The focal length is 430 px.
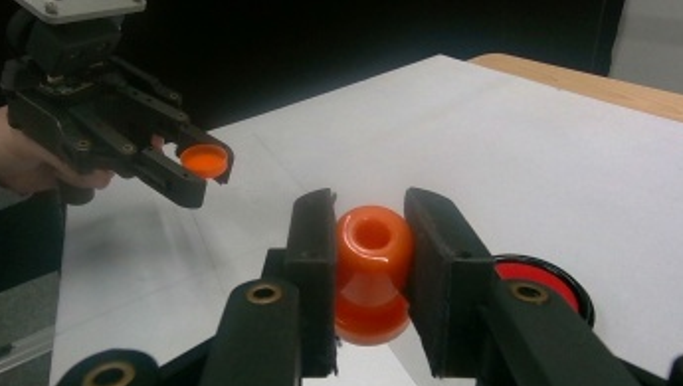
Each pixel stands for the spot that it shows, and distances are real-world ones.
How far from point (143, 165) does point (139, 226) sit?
0.146 metres

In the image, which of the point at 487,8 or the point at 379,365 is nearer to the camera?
the point at 379,365

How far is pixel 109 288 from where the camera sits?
30.0 centimetres

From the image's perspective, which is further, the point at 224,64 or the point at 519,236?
the point at 224,64

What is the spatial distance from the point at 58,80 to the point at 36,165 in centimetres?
6.3

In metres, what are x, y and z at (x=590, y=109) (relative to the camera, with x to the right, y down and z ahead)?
(0.235, -0.078, 0.410)

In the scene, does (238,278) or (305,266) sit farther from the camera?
(238,278)

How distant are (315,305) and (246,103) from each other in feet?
2.019

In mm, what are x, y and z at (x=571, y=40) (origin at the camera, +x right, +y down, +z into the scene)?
(603, -401, 1145)

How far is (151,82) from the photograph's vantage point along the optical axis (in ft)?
0.911

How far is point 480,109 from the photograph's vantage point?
44.4 centimetres

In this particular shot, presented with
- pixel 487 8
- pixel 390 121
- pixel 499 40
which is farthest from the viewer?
pixel 499 40

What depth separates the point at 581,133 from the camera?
37.7cm

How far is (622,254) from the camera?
0.837ft

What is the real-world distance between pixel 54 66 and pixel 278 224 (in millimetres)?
176

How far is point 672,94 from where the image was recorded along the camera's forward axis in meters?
0.451

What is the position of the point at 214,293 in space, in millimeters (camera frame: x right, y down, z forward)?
(-83, 66, 280)

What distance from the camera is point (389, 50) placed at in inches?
32.78

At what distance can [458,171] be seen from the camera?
356 millimetres

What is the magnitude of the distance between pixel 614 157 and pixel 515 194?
92mm

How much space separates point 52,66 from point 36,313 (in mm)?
1346

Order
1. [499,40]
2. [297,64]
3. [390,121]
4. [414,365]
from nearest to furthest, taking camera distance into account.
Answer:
[414,365], [390,121], [297,64], [499,40]

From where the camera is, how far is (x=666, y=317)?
0.707 ft
